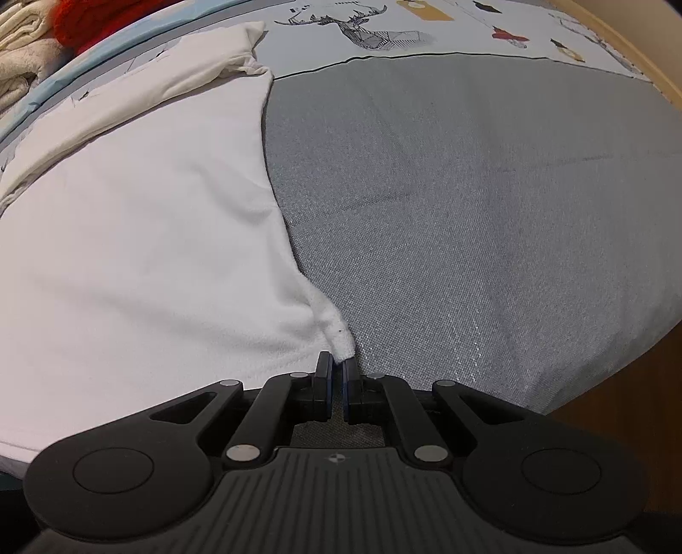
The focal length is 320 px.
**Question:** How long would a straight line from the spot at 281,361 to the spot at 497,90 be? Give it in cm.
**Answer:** Approximately 31.5 cm.

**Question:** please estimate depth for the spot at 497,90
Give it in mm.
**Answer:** Approximately 248 mm.

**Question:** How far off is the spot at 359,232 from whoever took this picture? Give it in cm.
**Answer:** Approximately 19.0 cm.

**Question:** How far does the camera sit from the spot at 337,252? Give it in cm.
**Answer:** Approximately 18.6 cm.

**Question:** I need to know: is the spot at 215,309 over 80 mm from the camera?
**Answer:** Yes.

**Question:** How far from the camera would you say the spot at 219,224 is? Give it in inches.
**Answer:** Approximately 7.9 in.

